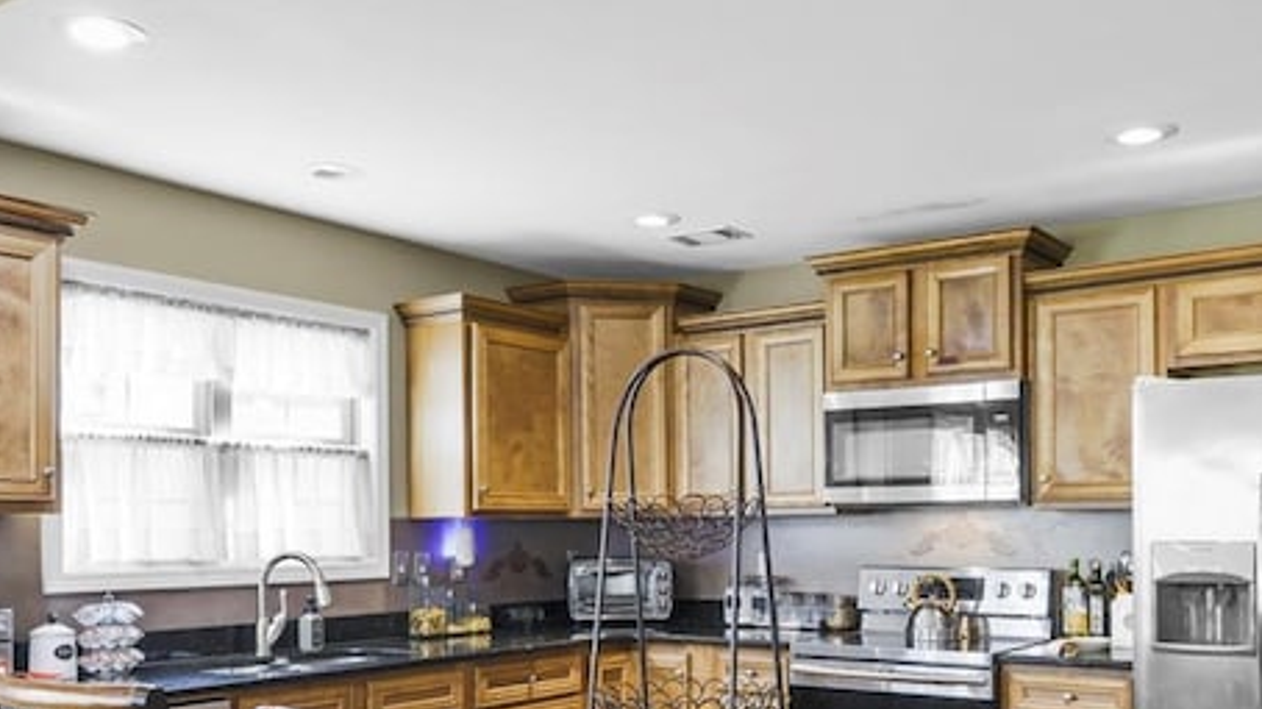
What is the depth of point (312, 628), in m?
4.379
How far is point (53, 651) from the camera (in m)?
3.471
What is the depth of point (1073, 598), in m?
4.555
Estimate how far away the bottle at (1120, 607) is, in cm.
421.9
